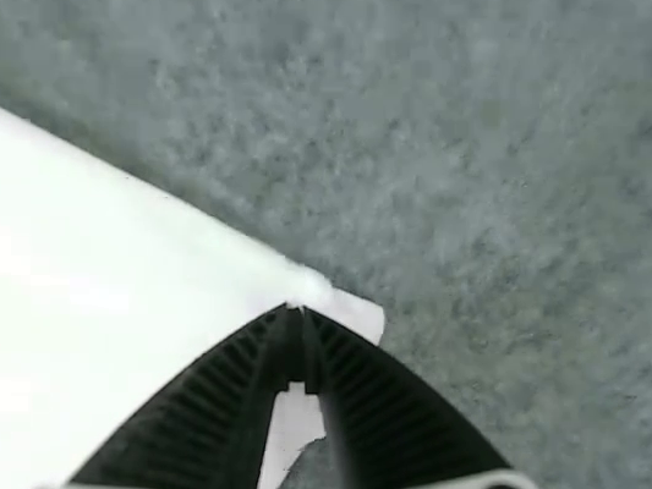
Query: Tell me the distance from the camera to pixel (455, 380). Give it in meters.
Result: 0.153 m
Query: Pixel (44, 477) nearer to the lens than pixel (237, 55)?
Result: No
Query: Could you figure out which of pixel (379, 202) and pixel (526, 471) is farther away?
Result: Pixel (526, 471)
Query: Depth reading at pixel (149, 124) in meters?
Result: 0.123 m
Query: Along the viewing direction, how far away is pixel (37, 187) in meters?
Result: 0.123 m
